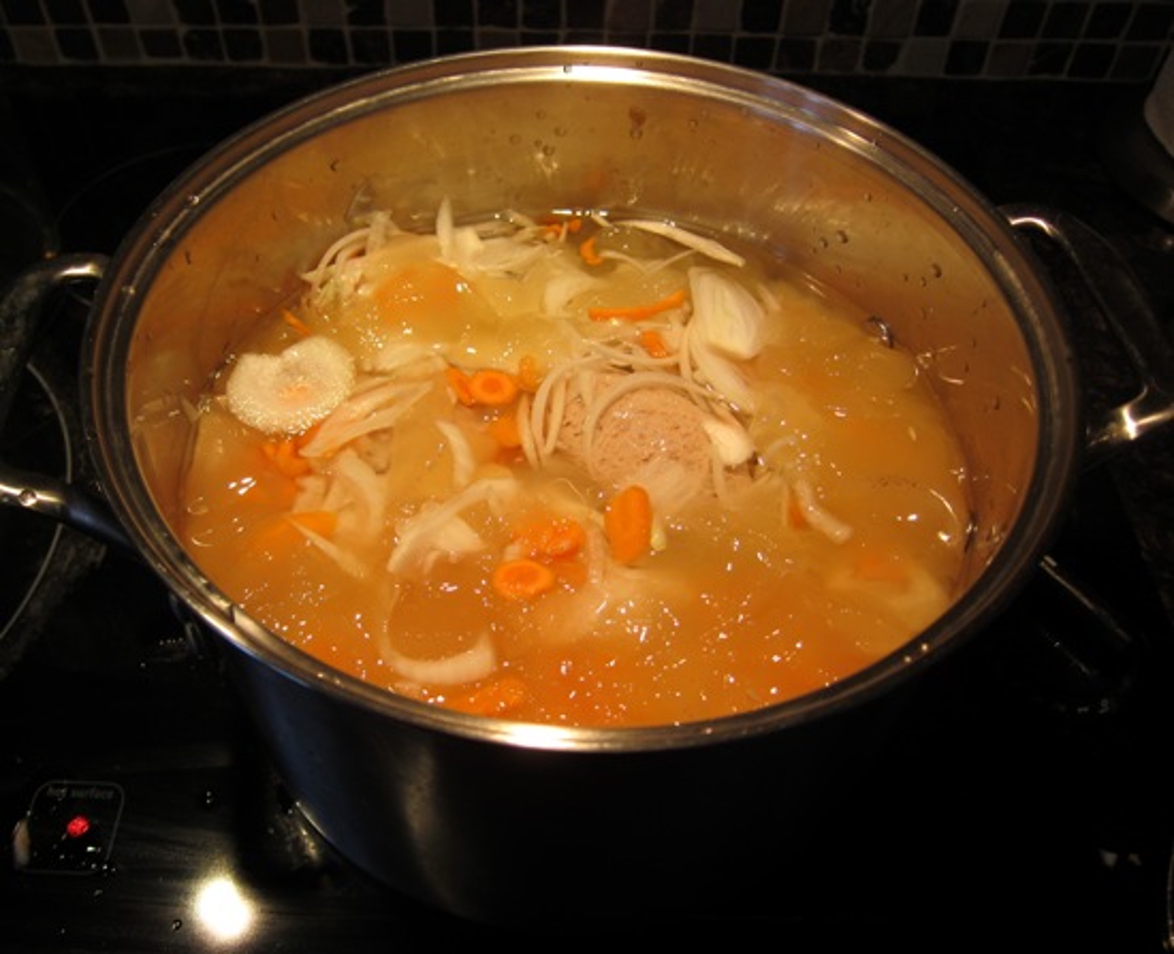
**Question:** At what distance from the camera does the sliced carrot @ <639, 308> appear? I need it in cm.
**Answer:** 54.8 cm

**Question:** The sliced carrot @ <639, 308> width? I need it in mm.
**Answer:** 5 mm

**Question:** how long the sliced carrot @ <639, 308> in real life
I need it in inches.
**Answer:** 1.2 in

